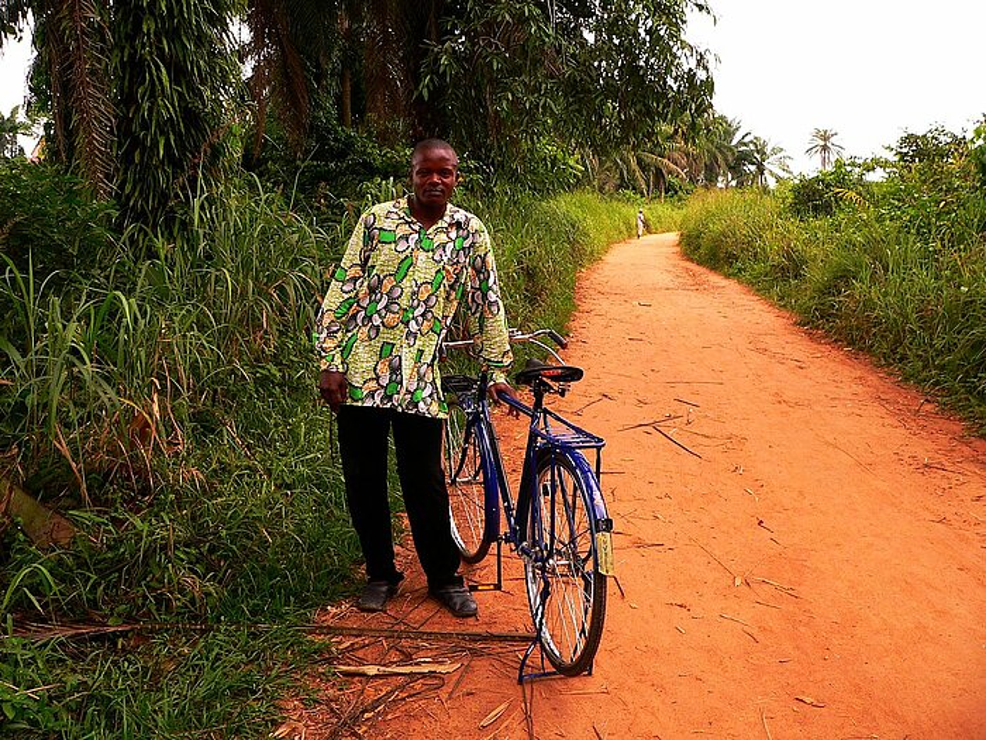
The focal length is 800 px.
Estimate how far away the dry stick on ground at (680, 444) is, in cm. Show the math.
Endpoints: (651, 425), (702, 459)
Physical size ≈ 42.6 cm
Apparent size = √((702 − 651)² + (459 − 425)²) = 61 px
Depth = focal length × physical size ÷ apparent size = 800 × 42.6 ÷ 61 = 558.7 cm
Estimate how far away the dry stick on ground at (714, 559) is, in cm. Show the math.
Endpoints: (691, 536), (739, 586)
Physical size ≈ 33.6 cm
Apparent size = √((739 − 691)² + (586 − 536)²) = 69 px
Depth = focal length × physical size ÷ apparent size = 800 × 33.6 ÷ 69 = 389.6 cm
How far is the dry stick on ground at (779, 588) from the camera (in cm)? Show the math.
Endpoints: (752, 576), (800, 596)
Physical size ≈ 23.4 cm
Apparent size = √((800 − 752)² + (596 − 576)²) = 52 px
Depth = focal length × physical size ÷ apparent size = 800 × 23.4 ÷ 52 = 360.0 cm
